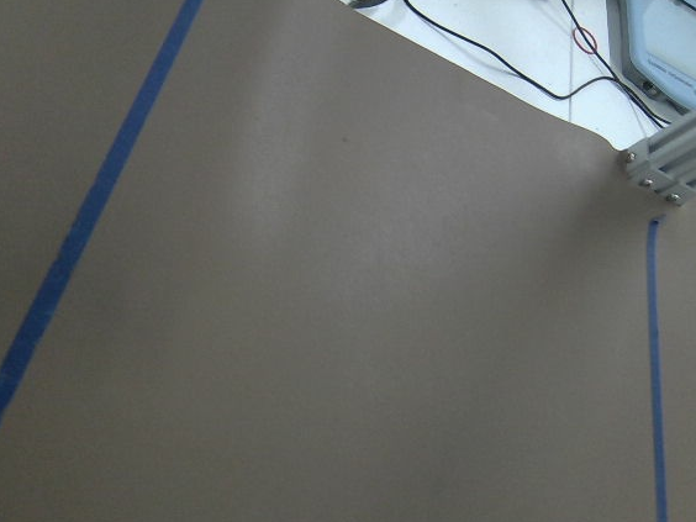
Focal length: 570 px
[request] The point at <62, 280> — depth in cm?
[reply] 27.5 cm
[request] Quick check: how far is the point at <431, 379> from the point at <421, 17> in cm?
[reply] 44.0 cm
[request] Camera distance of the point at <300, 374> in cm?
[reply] 30.8 cm
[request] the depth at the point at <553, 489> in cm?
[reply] 34.8 cm
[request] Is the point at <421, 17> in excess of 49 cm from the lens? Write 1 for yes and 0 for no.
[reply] 1
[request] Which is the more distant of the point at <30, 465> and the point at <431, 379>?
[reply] the point at <431, 379>
